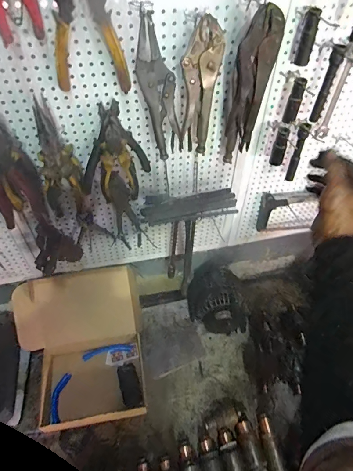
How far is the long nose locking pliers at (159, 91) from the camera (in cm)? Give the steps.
Opposite edges: (140, 6), (179, 139)
Real span parallel to the image plane ≈ 20.4 cm
Span in the image = √((179 - 140)² + (139 - 6)²) = 139 px
Focal length ≈ 330 px
Distance from the camera = focal length · real span / span in the image = 330 · 20.4 / 139 = 48.4 cm
